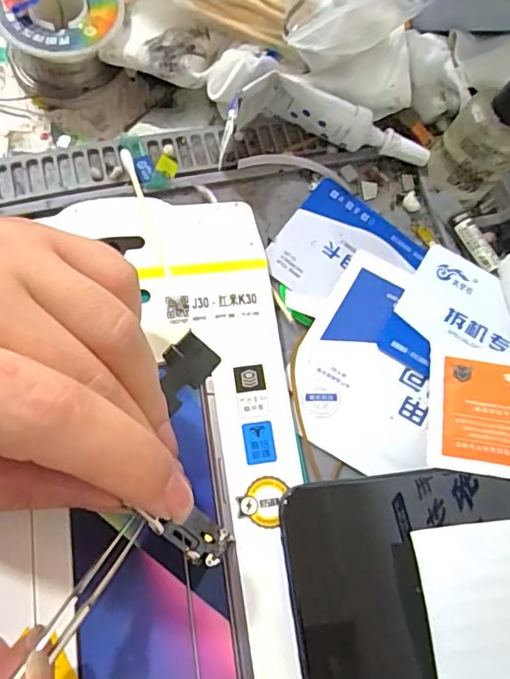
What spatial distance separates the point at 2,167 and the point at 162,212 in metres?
0.073

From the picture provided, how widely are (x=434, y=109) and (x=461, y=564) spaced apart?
0.645 ft

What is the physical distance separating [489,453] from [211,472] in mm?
104

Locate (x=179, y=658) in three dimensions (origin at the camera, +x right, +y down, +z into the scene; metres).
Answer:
(-0.025, 0.107, 0.172)

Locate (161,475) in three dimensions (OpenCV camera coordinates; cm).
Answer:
(-2.4, 3.6, 13.6)

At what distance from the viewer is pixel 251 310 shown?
0.211 metres

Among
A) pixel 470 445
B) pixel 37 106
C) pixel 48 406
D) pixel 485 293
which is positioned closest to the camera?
pixel 48 406

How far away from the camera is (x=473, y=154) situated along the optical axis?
22.0 cm

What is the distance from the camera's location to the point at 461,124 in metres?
0.222

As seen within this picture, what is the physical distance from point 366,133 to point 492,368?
0.115 metres

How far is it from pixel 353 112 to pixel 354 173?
0.027m

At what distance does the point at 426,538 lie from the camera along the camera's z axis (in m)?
0.166

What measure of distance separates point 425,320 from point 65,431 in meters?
0.151

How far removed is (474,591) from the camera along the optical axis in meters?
0.158

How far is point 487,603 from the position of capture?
157 millimetres

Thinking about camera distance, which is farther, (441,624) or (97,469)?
(441,624)

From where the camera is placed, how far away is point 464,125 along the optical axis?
0.220 meters

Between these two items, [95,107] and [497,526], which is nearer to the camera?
[497,526]

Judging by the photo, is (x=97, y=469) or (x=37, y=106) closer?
(x=97, y=469)

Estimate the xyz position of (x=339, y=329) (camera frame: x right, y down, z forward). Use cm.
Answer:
(3.5, -0.4, 21.6)

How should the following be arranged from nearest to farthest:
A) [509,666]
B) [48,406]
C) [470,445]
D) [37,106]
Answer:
[48,406] → [509,666] → [470,445] → [37,106]

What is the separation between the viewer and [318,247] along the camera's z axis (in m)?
0.229

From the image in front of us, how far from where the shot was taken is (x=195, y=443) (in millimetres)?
195
